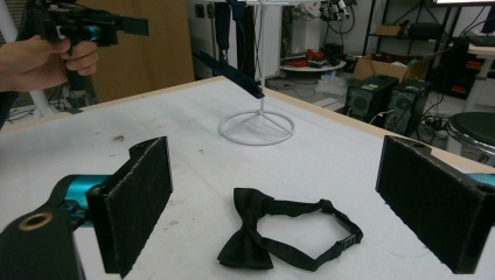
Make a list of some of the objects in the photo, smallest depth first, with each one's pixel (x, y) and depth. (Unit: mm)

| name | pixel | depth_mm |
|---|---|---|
| black bow tie | [245, 249] | 225 |
| black hanging strap | [217, 25] | 351 |
| white wire stand | [257, 127] | 464 |
| black computer tower | [367, 100] | 1525 |
| black computer tower | [408, 100] | 1526 |
| cardboard box | [162, 58] | 2044 |
| cardboard box | [417, 68] | 2224 |
| black computer tower | [458, 69] | 2255 |
| cardboard box | [383, 29] | 2683 |

